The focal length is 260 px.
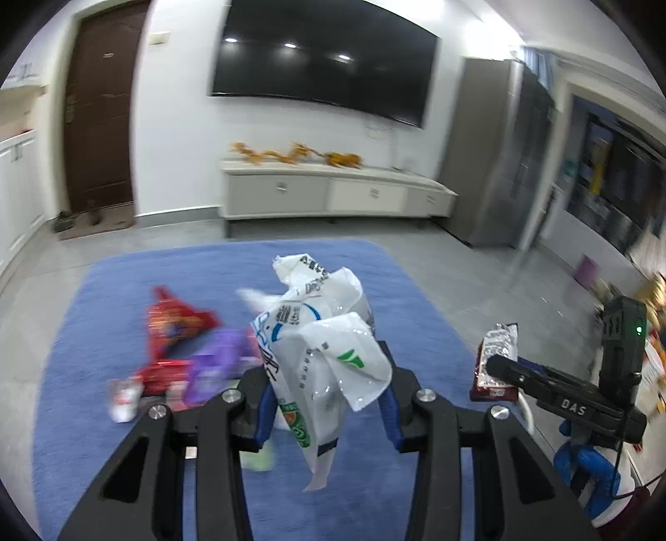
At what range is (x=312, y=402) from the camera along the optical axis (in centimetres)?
8.4

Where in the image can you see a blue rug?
(104, 416)

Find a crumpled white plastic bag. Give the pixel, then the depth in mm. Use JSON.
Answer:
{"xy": [320, 345], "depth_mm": 82}

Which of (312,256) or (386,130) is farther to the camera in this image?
(386,130)

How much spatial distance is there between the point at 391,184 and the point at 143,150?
165.2 centimetres

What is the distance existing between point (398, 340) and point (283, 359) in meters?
0.268

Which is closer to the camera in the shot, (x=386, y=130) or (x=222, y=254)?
(x=222, y=254)

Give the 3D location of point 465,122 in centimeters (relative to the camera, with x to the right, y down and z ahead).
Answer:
(117.2, -135.8, 166.7)

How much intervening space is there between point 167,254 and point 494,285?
1.838 m

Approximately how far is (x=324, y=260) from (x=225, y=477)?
0.412 m

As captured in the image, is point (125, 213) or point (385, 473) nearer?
point (385, 473)

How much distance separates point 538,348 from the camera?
1.042 metres

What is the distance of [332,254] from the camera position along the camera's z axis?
0.470 m

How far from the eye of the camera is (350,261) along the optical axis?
46.2cm

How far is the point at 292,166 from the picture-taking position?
1.384 m

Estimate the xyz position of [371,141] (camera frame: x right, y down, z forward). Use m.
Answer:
(0.318, -1.032, 1.686)

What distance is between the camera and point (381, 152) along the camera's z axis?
177.0 centimetres

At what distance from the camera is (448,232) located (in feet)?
7.121

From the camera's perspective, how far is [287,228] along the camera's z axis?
1.622m

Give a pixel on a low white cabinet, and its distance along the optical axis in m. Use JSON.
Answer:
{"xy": [333, 192], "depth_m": 1.515}

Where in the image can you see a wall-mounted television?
(325, 58)
